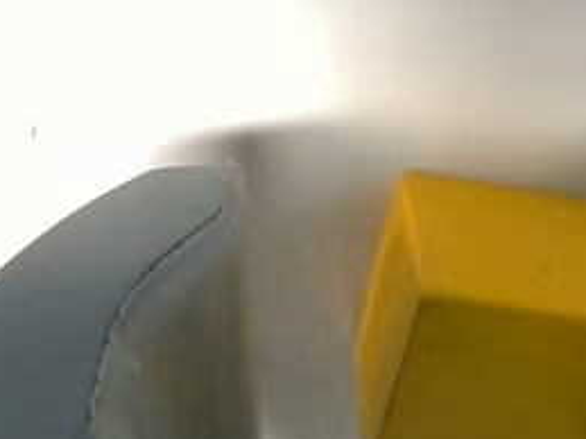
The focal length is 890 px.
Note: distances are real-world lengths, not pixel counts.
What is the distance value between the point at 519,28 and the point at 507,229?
1.30 inches

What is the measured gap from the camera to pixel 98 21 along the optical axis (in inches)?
5.81

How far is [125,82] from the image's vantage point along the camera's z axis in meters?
0.152

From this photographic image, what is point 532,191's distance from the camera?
0.527 ft

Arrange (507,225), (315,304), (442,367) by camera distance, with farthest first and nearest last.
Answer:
(315,304) > (507,225) > (442,367)

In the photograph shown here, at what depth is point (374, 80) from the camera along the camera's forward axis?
0.152m

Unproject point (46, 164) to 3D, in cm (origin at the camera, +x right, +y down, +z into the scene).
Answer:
(-4.5, -1.0, 16.0)

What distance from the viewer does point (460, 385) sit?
0.415ft

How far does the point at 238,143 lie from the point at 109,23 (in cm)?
3.0

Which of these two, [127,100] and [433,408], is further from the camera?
[127,100]

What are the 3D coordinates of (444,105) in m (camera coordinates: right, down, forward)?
(0.026, -0.019, 0.154)

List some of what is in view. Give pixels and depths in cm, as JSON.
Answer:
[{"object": "yellow cube", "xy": [514, 356], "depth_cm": 12.4}]

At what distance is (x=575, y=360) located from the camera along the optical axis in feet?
0.408

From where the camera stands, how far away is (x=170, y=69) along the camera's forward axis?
151 millimetres

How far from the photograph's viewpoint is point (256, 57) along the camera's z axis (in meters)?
0.150

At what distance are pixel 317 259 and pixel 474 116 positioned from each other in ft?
0.128

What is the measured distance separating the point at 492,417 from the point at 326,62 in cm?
6.3

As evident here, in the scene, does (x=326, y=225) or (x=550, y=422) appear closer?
(x=550, y=422)
